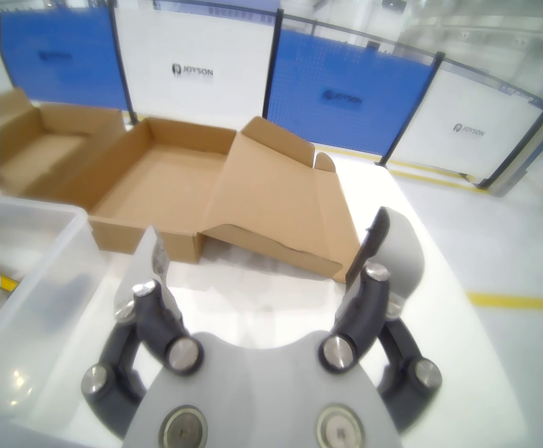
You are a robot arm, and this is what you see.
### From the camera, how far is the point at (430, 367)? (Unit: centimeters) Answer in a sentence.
From the lens, the point at (430, 367) is about 6.3 centimeters away.

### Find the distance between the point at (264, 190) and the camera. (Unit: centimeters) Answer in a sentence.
The point at (264, 190) appears at a camera distance of 36.2 centimeters.

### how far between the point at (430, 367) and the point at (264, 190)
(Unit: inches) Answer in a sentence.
The direct distance between the point at (430, 367) and the point at (264, 190) works out to 12.6 inches.

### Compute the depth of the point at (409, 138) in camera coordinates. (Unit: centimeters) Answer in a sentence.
The distance from the camera to the point at (409, 138) is 228.1 centimeters.

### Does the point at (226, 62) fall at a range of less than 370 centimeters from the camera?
yes

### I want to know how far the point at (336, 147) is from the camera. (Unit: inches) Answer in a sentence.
From where the picture was taken, the point at (336, 147) is about 94.2 inches away.

